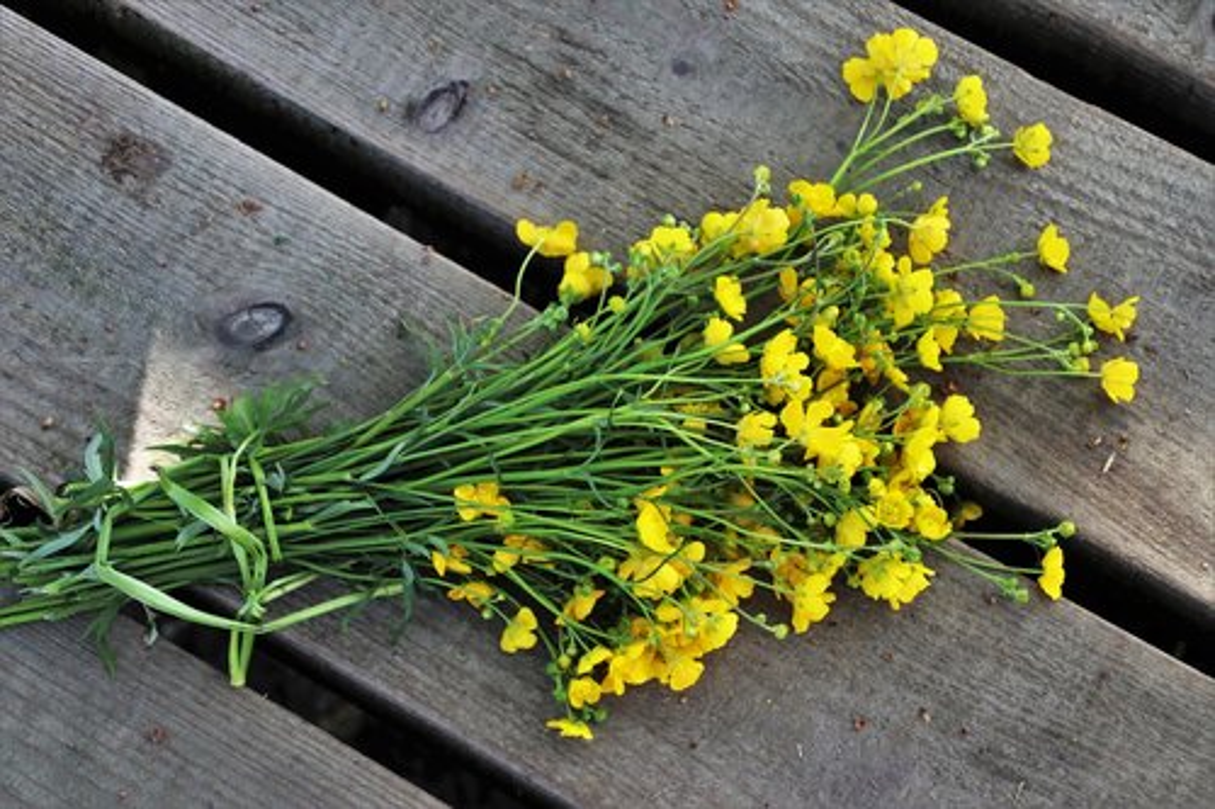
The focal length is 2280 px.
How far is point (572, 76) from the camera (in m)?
0.655
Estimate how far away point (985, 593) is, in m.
0.645
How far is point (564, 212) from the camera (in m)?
0.649
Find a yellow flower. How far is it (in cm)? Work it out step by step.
Location: (890, 64)
Edge pixels: (849, 83), (934, 44)
Size in the image = sqrt((934 - 849)^2 + (83 - 44)^2) = 94 px
True size ≈ 2.6 cm
Distance = focal length * true size / size in the image = 2280 * 2.6 / 94 = 63.1 cm
